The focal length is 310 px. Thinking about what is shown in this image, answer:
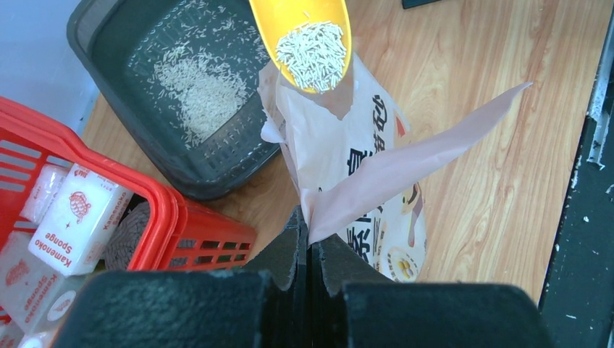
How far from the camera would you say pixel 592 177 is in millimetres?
347

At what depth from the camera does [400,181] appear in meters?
0.118

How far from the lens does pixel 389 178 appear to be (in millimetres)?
118

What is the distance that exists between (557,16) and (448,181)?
9.87 inches

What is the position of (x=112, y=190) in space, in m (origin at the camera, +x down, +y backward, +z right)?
(0.014, -0.327, -0.211)

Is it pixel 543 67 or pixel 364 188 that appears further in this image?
pixel 543 67

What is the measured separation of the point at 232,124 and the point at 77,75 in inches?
14.01

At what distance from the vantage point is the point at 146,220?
33.3 centimetres

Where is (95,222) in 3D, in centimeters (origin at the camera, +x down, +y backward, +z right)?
(4.7, -32.3, -22.6)

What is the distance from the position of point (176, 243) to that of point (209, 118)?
0.983 ft

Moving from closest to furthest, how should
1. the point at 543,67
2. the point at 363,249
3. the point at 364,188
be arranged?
the point at 364,188 → the point at 363,249 → the point at 543,67

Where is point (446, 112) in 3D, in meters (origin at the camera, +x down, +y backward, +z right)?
(-0.083, -0.399, 0.171)

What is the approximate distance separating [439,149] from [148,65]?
54.4cm

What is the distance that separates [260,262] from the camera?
0.273 feet

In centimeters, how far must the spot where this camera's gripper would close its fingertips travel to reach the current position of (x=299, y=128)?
4.1

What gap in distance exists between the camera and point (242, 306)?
0.031m

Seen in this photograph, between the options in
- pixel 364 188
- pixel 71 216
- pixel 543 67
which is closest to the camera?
pixel 364 188

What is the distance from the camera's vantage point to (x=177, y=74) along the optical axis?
0.500m

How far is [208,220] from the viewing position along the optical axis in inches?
10.85

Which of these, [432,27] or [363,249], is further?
[432,27]

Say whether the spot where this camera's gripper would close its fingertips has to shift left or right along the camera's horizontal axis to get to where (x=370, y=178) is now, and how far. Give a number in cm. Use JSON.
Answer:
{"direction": "right", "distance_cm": 2.3}

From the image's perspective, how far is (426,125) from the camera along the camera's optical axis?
0.402 m

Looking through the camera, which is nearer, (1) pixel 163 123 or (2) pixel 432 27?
(2) pixel 432 27

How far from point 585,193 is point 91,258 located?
1.789 feet

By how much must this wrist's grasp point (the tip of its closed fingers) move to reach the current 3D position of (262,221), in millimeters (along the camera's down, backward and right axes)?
(43, -280, -67)

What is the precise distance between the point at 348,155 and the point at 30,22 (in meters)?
0.554

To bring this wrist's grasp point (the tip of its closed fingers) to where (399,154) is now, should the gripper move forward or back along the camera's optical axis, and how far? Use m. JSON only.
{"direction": "back", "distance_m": 0.026}
